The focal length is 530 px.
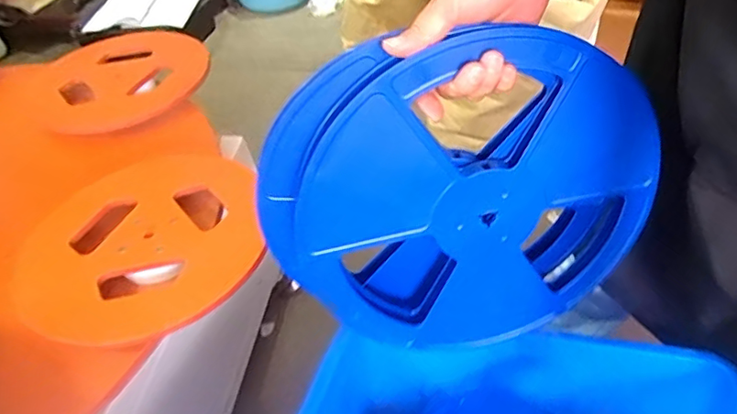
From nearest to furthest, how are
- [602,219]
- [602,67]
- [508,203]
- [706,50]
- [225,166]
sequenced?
[706,50] < [602,67] < [508,203] < [602,219] < [225,166]

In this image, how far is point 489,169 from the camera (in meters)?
0.437

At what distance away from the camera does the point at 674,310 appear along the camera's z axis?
23.26 inches

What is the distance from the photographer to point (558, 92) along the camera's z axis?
0.405 meters

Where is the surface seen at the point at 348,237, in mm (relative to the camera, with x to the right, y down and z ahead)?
(-14, 25, 445)

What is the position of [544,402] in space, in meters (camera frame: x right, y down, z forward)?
(0.237, 0.262, 0.686)

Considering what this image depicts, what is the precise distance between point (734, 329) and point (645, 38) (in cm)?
31.1

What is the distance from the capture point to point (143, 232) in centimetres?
65.4

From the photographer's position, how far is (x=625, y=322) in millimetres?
814

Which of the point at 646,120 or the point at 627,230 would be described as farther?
the point at 627,230

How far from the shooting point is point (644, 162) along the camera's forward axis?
45.1 cm

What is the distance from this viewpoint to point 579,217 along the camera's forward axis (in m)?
0.513

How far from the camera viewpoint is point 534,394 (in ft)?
2.267

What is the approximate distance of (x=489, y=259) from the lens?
49.1 centimetres

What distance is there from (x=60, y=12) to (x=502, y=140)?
2347 millimetres

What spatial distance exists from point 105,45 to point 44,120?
17.9cm

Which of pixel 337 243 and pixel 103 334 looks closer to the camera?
pixel 337 243

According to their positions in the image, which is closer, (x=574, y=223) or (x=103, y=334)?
(x=574, y=223)

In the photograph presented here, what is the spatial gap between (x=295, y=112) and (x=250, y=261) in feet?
0.787

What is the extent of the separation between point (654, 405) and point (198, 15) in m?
2.025

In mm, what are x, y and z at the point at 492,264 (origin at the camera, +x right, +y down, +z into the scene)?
(119, 54, 494)

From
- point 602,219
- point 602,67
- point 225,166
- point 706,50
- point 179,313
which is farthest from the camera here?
point 225,166

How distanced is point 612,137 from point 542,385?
0.395m
